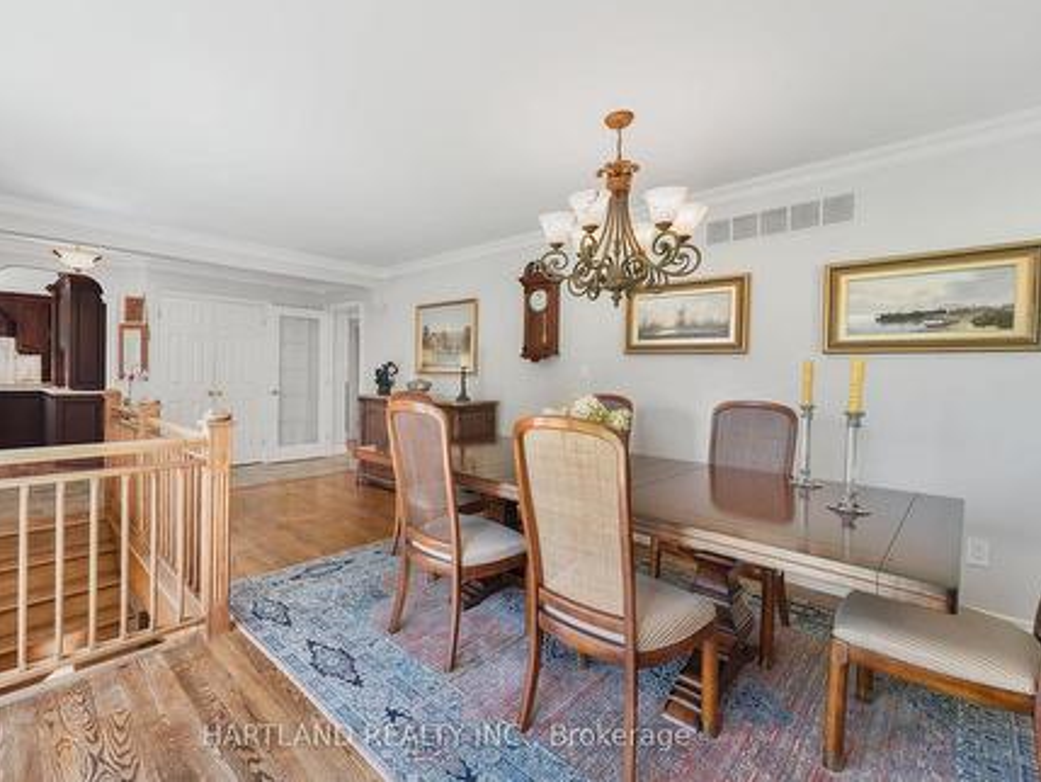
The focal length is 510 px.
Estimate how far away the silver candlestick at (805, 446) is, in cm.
208.0
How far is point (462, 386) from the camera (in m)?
4.54
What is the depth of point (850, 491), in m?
1.81
